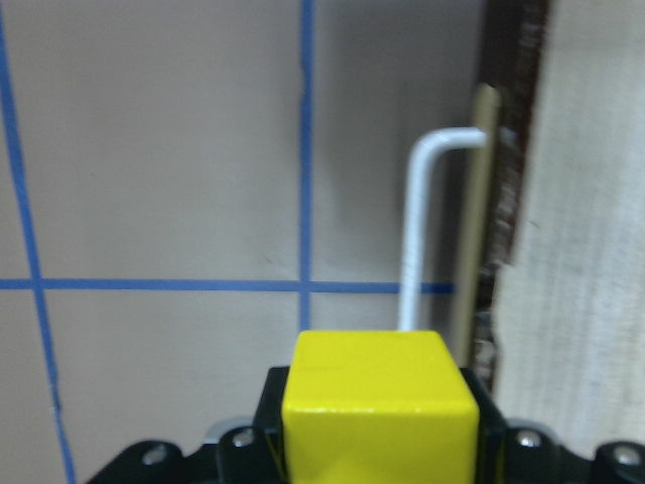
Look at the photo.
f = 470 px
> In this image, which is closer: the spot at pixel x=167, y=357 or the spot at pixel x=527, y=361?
spot at pixel x=527, y=361
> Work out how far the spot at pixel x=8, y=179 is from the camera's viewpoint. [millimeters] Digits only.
395
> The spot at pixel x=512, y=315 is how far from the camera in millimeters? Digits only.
291
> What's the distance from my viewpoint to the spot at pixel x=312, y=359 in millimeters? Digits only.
140
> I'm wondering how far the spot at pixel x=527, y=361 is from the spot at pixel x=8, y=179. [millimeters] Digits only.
429
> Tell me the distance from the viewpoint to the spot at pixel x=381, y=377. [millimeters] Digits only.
130
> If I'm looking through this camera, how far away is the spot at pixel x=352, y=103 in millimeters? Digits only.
372
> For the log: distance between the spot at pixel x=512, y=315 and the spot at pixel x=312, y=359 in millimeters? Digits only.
193
